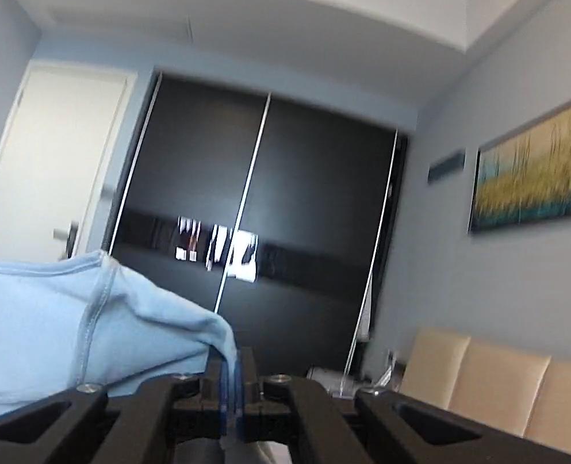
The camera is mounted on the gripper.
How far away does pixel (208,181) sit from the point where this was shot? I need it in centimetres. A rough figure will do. About 276 cm.
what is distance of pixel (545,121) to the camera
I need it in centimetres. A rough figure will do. About 141 cm.
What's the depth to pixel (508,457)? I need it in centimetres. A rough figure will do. About 6 cm.
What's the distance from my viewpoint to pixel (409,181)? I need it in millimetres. About 2875 mm.
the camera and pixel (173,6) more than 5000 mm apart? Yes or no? No.
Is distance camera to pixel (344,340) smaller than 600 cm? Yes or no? Yes.
